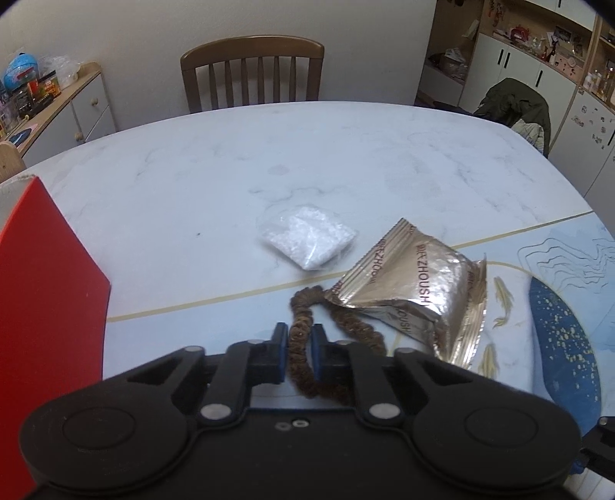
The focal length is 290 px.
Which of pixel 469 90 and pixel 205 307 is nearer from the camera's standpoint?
pixel 205 307

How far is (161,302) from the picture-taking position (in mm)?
174

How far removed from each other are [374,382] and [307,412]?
0.075 ft

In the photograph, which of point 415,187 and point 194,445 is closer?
point 194,445

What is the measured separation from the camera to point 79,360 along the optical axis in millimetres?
116

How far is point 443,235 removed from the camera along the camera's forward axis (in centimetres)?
22.5

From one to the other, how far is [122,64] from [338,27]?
73.1 centimetres

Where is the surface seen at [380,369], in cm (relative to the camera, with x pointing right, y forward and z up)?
(2.3, 8.1, -3.3)

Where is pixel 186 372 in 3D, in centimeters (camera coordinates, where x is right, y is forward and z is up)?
(-3.5, 7.6, -3.3)

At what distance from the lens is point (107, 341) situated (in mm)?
152

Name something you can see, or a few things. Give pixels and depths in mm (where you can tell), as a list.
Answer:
- brown knobbly hair tie (302, 339)
- white marble table (191, 173): 255 mm
- shiny gold snack bag (418, 292): 154 mm

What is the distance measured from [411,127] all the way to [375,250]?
0.844ft

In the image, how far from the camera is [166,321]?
0.166m

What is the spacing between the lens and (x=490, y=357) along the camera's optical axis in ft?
0.528

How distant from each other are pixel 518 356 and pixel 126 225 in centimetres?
33.3

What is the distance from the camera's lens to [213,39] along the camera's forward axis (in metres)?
0.666

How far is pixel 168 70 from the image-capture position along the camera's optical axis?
69.4 centimetres

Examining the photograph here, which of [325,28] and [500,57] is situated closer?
[325,28]
